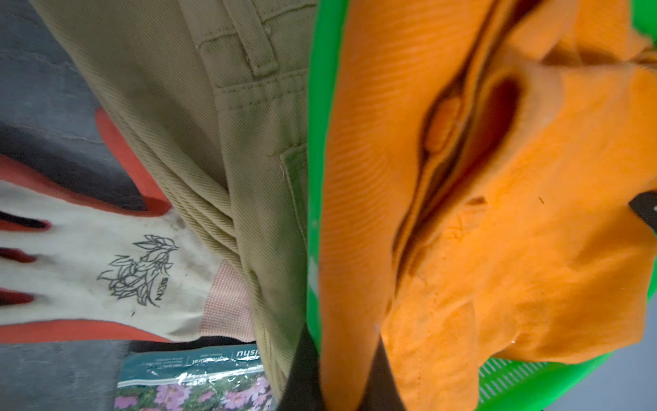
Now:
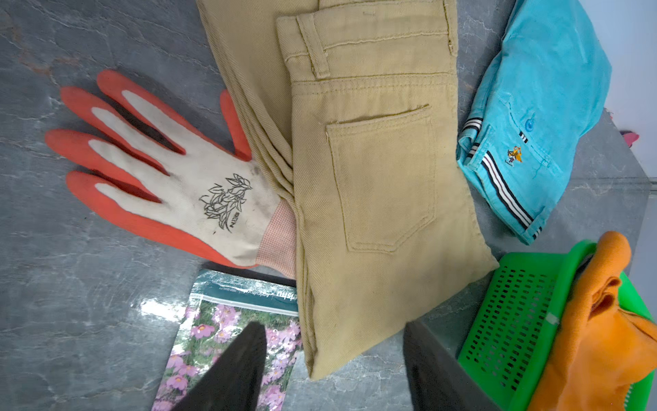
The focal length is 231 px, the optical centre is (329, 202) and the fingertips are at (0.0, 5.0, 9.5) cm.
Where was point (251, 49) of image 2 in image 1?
[134, 31]
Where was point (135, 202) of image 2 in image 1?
out of view
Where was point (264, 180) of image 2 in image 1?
[194, 235]
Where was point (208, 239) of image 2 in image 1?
[127, 320]
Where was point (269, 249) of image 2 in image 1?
[217, 316]
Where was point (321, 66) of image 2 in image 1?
[260, 51]
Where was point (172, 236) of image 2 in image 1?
[68, 331]
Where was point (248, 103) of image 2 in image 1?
[140, 138]
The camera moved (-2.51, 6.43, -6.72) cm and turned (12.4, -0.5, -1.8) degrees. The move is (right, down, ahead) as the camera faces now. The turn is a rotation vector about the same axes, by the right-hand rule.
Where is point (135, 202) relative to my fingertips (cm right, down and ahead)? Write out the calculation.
Match in image 1: out of view, so can't triangulate
Depth ~ 16.4 cm
Right of the camera = (x - centre x) * depth / focal length = (135 - 329) * 16.4 / 231 = -13.8 cm
Down from the camera = (y - centre y) * depth / focal length = (202 - 202) * 16.4 / 231 = 0.0 cm
From the fingertips = (right, down, depth) - fingertips = (-13.8, 0.0, 16.4) - (0.0, 5.0, 9.5) = (-13.8, -5.0, 6.9) cm
If I closed now, would that point be between the fingertips? no
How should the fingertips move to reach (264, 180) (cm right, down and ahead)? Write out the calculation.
Match in image 1: (194, 235)
Lens distortion: small
With the camera's turn undone = (194, 235) rotated by (-12.4, 0.5, 1.8) degrees = (188, 284)
Parallax in y = 284 - 180 = 104 px
Pixels from centre = 284 - 202 = 82 px
Depth = (focal length * move down - pixels from centre * move ahead) / parallax = (231 * 6.43 - 82 * (-6.72)) / 104 = (1485.33 - (-551.04)) / 104 = 2036.37 / 104 = 19.6 cm
Right of the camera = (x - centre x) * depth / focal length = (264 - 329) * 19.6 / 231 = -5.5 cm
Down from the camera = (y - centre y) * depth / focal length = (180 - 202) * 19.6 / 231 = -1.9 cm
From the fingertips = (right, down, depth) - fingertips = (-5.5, -1.9, 19.6) - (0.0, 5.0, 9.5) = (-5.5, -6.9, 10.1) cm
If I closed now, would that point be between the fingertips? no
